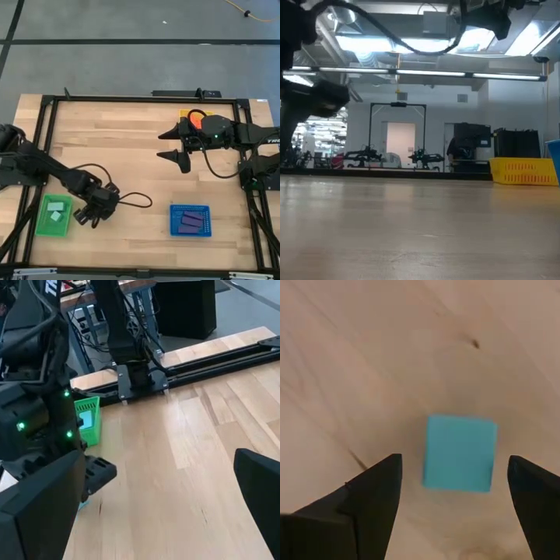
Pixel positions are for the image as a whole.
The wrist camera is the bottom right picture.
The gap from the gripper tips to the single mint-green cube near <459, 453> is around 6 mm.
